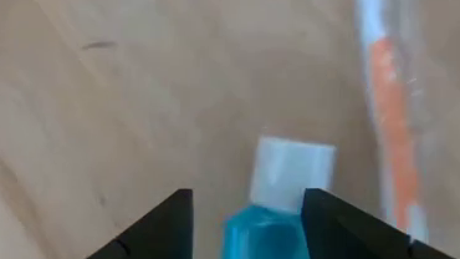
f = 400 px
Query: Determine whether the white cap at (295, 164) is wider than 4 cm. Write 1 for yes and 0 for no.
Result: 0
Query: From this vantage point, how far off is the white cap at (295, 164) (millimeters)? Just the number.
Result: 110
